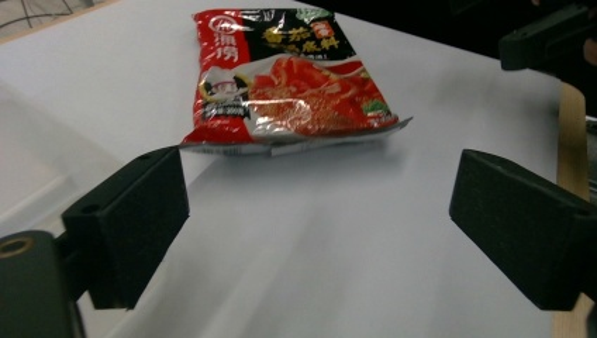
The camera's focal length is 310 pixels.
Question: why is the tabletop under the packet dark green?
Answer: It isn't, the tabletop is white.

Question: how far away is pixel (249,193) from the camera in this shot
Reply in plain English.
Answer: I'd say 8.0 in.

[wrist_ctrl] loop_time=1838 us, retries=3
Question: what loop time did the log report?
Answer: The log reported a loop time of 1838 us.

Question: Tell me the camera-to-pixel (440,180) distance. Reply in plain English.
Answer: Roughly 8.6 in.

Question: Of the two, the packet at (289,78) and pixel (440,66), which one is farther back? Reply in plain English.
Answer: Pixel (440,66).

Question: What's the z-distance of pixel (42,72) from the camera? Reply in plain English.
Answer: 11.2 in or so.

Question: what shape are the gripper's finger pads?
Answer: They're chunky blocks with flat faces and angled edges.

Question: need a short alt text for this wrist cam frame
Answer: Food packet on a white table, beyond open gripper jaws

